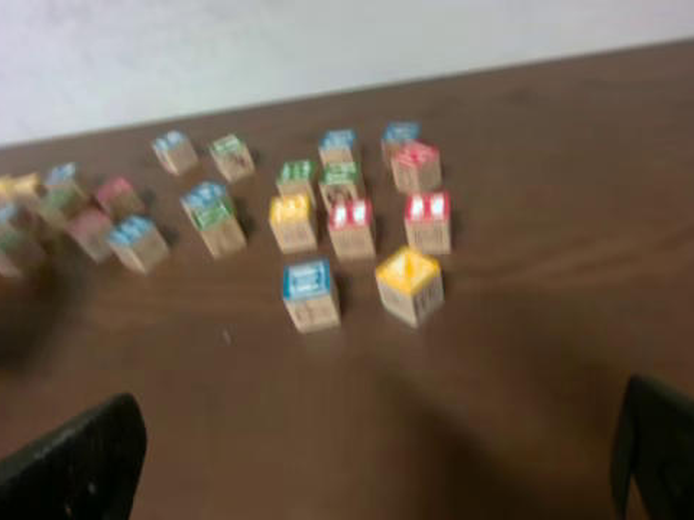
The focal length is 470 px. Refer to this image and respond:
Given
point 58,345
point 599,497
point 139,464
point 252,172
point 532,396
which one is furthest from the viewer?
point 252,172

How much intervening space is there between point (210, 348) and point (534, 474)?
0.694 feet

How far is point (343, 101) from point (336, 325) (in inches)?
13.37

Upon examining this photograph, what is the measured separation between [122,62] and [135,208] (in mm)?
241

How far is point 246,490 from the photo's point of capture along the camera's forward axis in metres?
0.244

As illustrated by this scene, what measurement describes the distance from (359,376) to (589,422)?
12.5 cm

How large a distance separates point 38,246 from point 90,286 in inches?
3.50

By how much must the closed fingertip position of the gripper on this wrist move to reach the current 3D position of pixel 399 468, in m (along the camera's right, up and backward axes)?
(0.022, -0.070, -0.138)

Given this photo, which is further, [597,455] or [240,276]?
[240,276]

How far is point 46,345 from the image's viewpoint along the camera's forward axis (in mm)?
358

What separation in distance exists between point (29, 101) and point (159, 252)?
0.403 m

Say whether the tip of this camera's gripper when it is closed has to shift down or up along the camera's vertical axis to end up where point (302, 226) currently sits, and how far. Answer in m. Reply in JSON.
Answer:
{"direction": "up", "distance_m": 0.060}

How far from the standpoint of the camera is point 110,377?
0.321m

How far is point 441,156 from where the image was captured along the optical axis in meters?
0.429

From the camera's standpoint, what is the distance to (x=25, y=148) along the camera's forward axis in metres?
0.664

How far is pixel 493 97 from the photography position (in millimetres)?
489

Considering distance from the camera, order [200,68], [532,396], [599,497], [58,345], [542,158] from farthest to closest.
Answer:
[200,68]
[542,158]
[58,345]
[532,396]
[599,497]

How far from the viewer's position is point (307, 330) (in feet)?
1.028

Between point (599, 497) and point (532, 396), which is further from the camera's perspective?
point (532, 396)

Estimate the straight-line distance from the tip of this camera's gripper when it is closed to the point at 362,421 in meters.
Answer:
0.171

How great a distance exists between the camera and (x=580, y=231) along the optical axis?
0.322 m

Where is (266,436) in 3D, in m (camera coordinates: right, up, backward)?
(-0.044, -0.098, -0.263)

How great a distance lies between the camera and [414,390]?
0.263m

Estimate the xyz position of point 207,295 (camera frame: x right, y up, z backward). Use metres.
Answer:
(-0.104, -0.027, -0.359)

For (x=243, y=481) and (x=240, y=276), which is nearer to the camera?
(x=243, y=481)

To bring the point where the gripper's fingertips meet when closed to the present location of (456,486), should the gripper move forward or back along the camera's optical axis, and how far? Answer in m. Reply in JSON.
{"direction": "forward", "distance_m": 0.127}

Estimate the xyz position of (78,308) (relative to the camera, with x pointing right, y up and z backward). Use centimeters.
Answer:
(-21.2, -3.8, -38.1)
